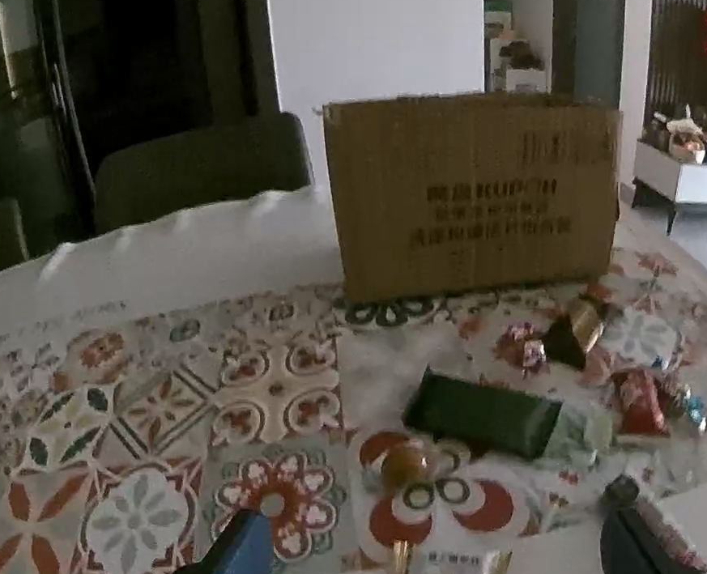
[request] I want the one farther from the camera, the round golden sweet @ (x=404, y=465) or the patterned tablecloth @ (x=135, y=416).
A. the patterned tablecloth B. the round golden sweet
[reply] A
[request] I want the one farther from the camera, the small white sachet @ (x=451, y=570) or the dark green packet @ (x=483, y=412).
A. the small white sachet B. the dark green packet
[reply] B
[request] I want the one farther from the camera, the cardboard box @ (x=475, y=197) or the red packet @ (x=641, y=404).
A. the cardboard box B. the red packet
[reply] A
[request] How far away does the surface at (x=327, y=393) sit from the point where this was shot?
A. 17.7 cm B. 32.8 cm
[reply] B
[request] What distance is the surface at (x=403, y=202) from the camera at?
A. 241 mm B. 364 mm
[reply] B
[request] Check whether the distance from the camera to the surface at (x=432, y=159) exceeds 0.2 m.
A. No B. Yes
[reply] B
